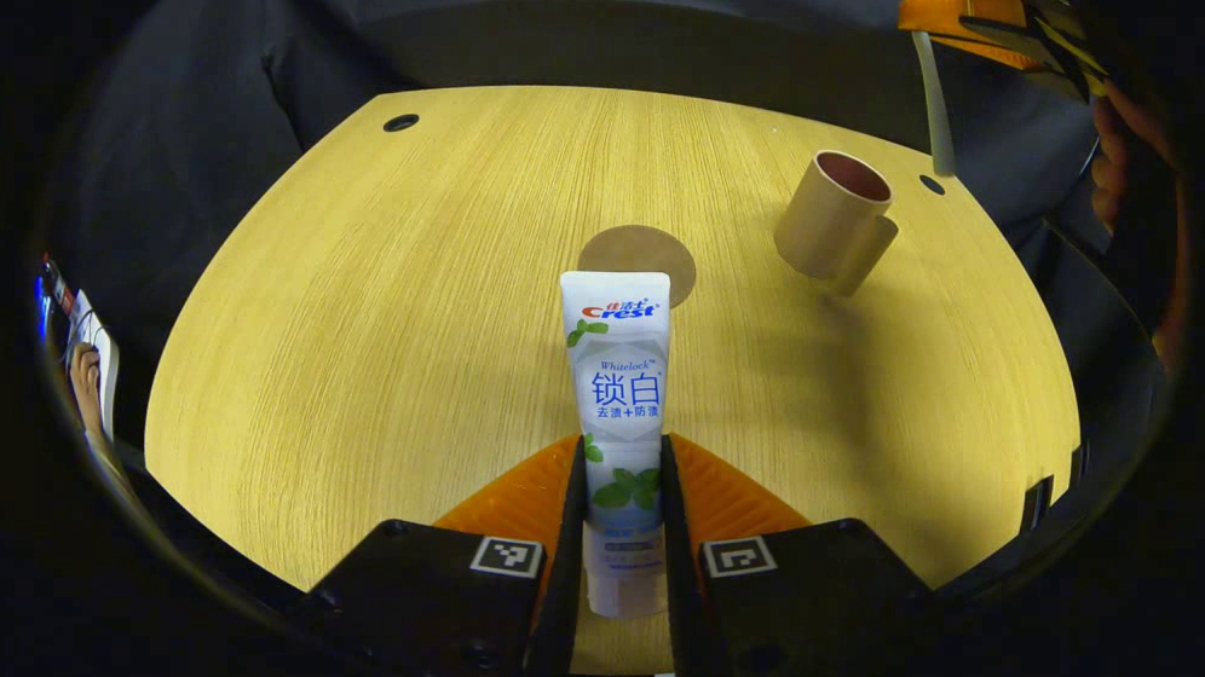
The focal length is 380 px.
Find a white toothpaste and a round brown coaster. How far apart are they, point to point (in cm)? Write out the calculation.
White toothpaste: at (617, 376), depth ≈ 12.8 cm
Round brown coaster: at (638, 259), depth ≈ 29.2 cm
Difference in the image plane ≈ 5.8 cm
Depth difference = 29.2 - 12.8 = 16.4 cm
Straight-line distance = √(difference in the image plane² + depth difference²) = √(5.8² + 16.4²) = 17.4 cm
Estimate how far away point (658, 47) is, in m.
0.447
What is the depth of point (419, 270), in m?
0.265
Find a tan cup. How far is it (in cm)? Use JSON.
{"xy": [835, 218], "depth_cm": 25.8}
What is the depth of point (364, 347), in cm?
21.7
